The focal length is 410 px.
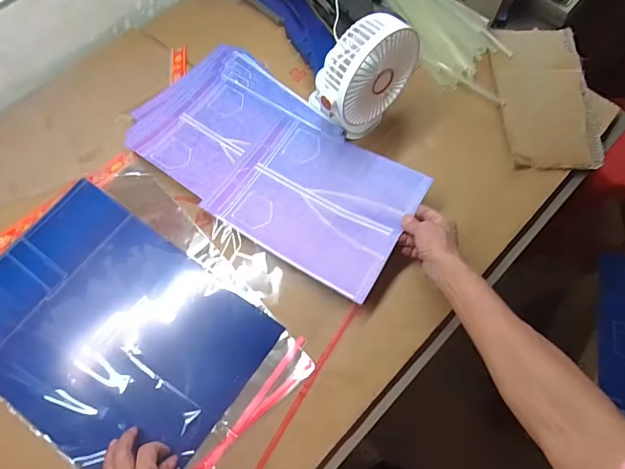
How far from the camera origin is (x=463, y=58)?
0.728 metres

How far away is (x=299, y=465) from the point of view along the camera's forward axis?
1.662 ft

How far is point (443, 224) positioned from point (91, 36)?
0.754m

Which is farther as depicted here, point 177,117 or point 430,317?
point 177,117

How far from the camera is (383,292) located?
0.578 meters

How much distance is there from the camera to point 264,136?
0.669 meters

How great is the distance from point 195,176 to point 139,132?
0.125 meters

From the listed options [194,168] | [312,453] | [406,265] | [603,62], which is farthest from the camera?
[603,62]

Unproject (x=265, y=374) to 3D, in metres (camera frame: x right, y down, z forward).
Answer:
(-0.062, 0.185, 0.539)

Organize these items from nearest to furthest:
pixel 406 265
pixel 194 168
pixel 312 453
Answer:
pixel 312 453 → pixel 406 265 → pixel 194 168

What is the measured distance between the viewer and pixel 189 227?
2.042ft

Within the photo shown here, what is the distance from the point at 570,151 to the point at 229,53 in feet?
1.955

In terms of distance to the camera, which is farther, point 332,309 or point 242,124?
point 242,124

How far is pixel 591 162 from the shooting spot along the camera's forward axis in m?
0.652

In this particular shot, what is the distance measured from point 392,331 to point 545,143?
1.300 feet

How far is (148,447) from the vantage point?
47.5 centimetres

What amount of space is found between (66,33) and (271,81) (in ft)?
1.306

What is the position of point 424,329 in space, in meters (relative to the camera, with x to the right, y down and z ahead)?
(0.153, 0.130, 0.556)

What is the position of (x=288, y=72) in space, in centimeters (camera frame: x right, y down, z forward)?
(-4.3, -28.7, 72.7)

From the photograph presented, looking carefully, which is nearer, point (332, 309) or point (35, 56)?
point (332, 309)

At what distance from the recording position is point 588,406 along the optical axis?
323 millimetres

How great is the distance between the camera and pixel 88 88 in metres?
0.758

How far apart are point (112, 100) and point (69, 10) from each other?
0.170 meters
